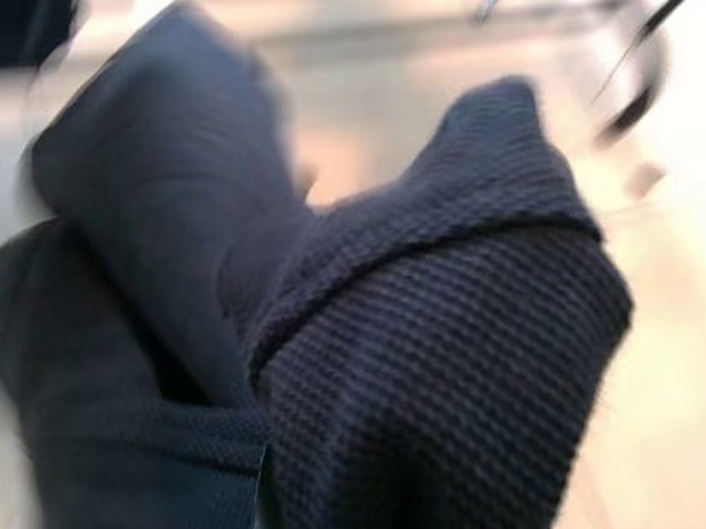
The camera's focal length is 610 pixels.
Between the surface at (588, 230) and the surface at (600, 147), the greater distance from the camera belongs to the surface at (600, 147).
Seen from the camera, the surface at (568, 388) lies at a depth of 8.4 centimetres.
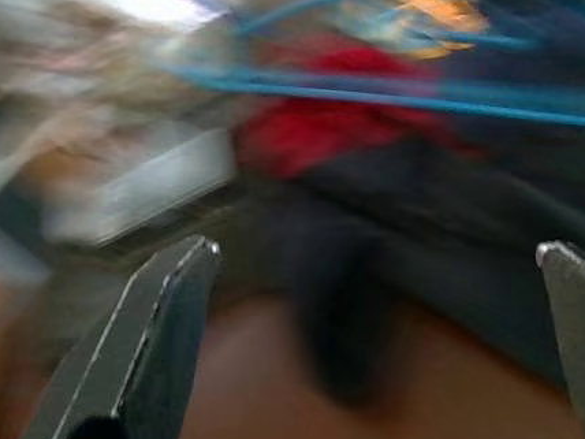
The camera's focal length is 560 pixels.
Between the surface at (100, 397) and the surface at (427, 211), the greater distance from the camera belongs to the surface at (427, 211).
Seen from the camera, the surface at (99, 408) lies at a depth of 6.8 centimetres.
